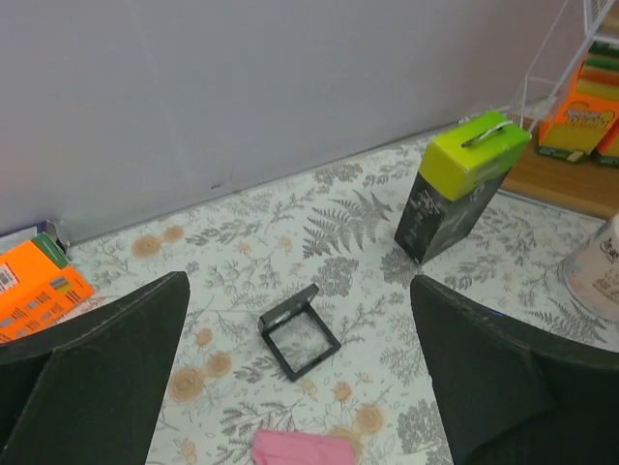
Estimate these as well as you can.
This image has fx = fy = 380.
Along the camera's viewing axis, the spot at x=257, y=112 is 51.2 cm out.
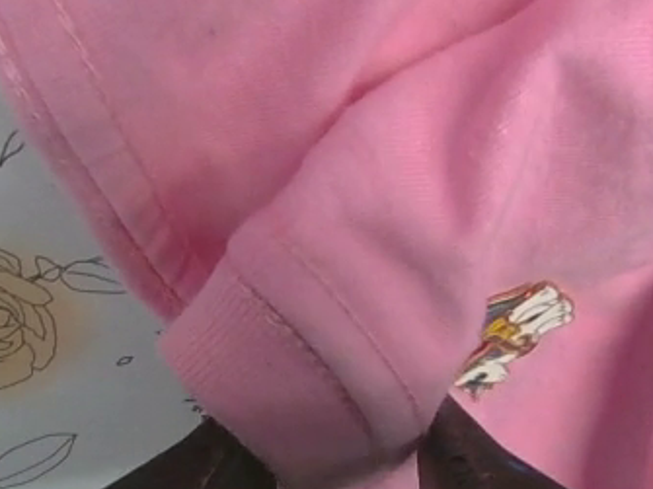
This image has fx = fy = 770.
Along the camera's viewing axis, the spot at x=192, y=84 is 10.5 cm out.
